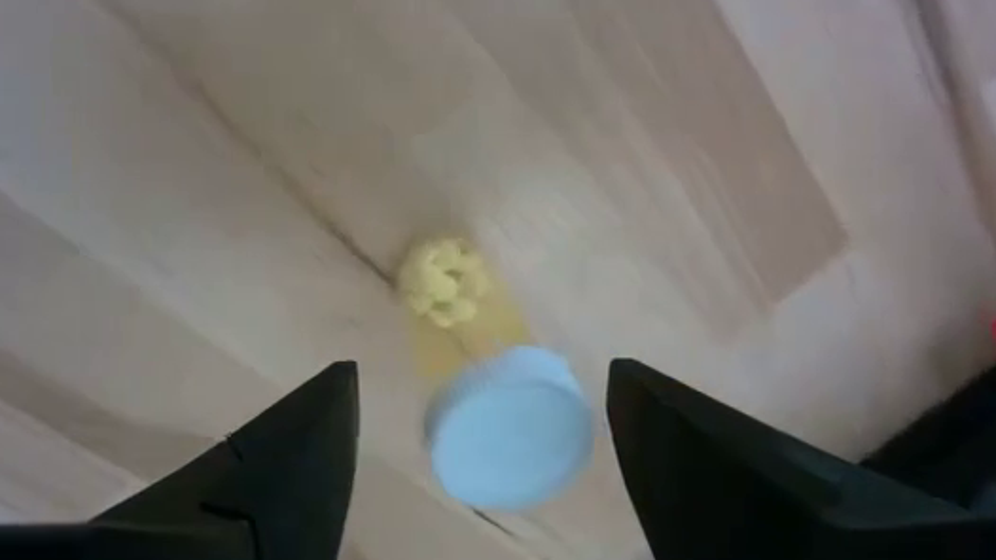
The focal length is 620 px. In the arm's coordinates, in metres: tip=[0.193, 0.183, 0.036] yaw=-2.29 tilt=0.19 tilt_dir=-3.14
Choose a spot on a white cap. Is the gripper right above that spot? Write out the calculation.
White cap: at (508, 422)
Spot straight below the gripper: (498, 397)
Gap right in the image ≈ -0.002 m
Gap up in the image ≈ 0.007 m (measured in the arm's xy plane; from this camera angle, the point appears below the landing spot)
Image right, in the arm's axes = (cos(yaw), sin(yaw)) = (cos(-2.29), sin(-2.29)) = (-0.659, -0.752)
Image up, in the arm's axes = (-sin(yaw), cos(yaw)) = (0.752, -0.659)
Move = gap right * image right + gap up * image up = -0.002 * (-0.659, -0.752) + 0.007 * (0.752, -0.659) = (0.007, -0.003) m
Target = tip + move = (0.193, 0.183) + (0.007, -0.003) = (0.200, 0.180) m
Length of the move = sqrt(0.007^2 + (-0.003)^2) = 0.008 m
Lined up (within 0.02 m)? 0.008 < 0.02, so yes
